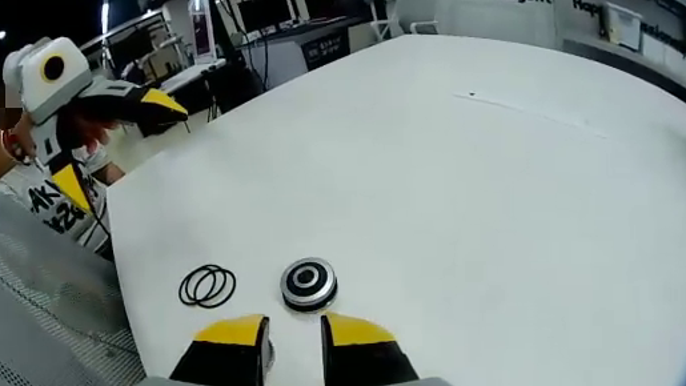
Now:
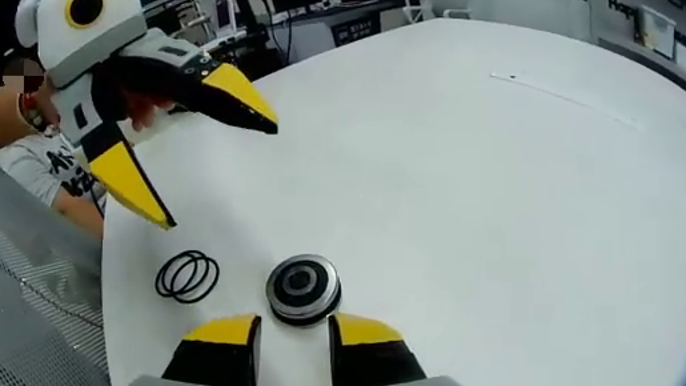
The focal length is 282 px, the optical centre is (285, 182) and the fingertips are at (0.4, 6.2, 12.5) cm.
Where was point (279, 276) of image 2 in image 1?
[290, 274]
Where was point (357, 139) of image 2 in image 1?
[335, 160]
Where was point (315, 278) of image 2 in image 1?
[317, 275]
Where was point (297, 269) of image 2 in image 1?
[304, 268]
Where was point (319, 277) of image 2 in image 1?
[320, 274]
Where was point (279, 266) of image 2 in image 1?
[289, 267]
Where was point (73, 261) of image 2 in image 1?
[86, 284]
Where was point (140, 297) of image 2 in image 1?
[166, 308]
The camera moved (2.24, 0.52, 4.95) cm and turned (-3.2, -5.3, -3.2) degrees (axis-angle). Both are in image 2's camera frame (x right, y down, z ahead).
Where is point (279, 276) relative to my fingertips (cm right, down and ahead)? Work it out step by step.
In image 1: (290, 274)
Lens distortion: small
Corrected for the turn = (290, 274) rotated by (3.2, 5.3, 3.2) degrees = (311, 258)
Shift in x = 311 - 279 = 32 px
Pixels from centre = 311 - 285 = 26 px
Depth = (focal length * move right - pixels from centre * move ahead) / shift = (282 * 2.24 - 26 * 4.95) / 32 = (631.68 - 128.7) / 32 = 502.98 / 32 = 15.7 cm
Right of the camera ≈ -0.4 cm
Down from the camera ≈ 5.4 cm
Offset = (right, down, depth) - fingertips = (-0.4, 5.4, 15.7) - (0.4, 6.2, 12.5) = (-0.8, -0.8, 3.2) cm
Between the fingers? no
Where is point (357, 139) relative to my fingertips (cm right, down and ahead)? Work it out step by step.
In image 1: (335, 160)
Lens distortion: small
Corrected for the turn = (335, 160) rotated by (3.2, 5.3, 3.2) degrees = (364, 147)
Shift in y = 147 - 139 = 8 px, too small to triangulate
Estimated depth ≈ 28.6 cm
Right of the camera ≈ 7.6 cm
Down from the camera ≈ -4.6 cm
Offset = (right, down, depth) - fingertips = (7.6, -4.6, 28.6) - (0.4, 6.2, 12.5) = (7.2, -10.8, 16.1) cm
Between the fingers? no
